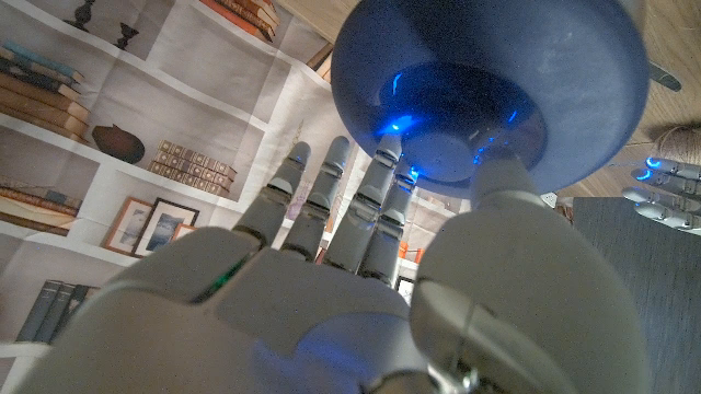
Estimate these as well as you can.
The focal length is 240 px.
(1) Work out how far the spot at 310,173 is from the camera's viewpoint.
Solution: about 55.8 cm
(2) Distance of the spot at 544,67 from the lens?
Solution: about 9.1 cm
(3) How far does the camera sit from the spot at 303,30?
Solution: about 55.0 cm
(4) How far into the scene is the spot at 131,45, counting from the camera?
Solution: about 43.5 cm
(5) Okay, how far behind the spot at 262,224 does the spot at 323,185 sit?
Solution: about 3.6 cm
